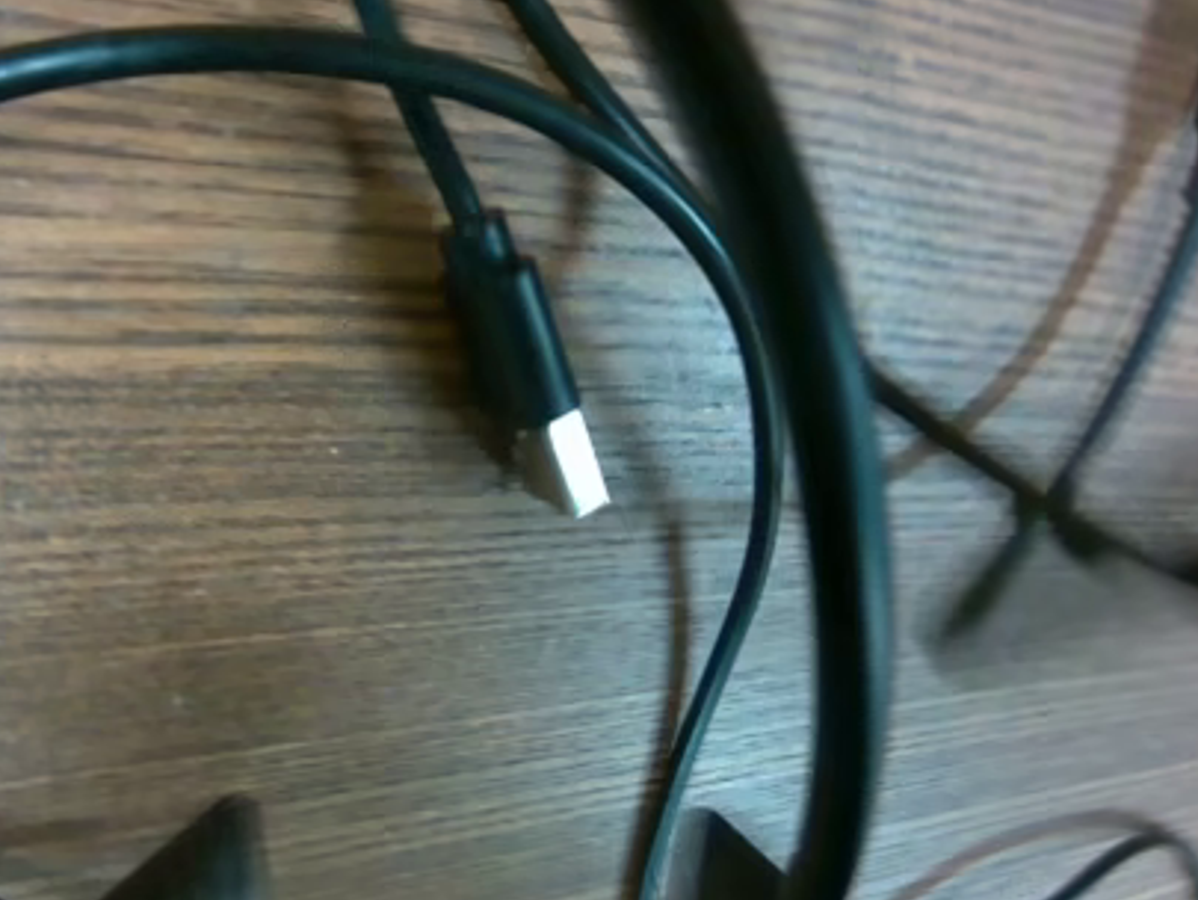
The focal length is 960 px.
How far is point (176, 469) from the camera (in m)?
0.104
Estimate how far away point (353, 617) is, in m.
0.117
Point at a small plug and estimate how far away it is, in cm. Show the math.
Location: (495, 288)
Edge pixels: (472, 220), (565, 510)
Size in the image = sqrt((565 - 472)**2 + (510 - 220)**2) = 305 px
Real size ~ 3.6 cm
Distance = focal length * real size / size in the image = 960 * 3.6 / 305 = 11.3 cm
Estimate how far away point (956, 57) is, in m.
0.130
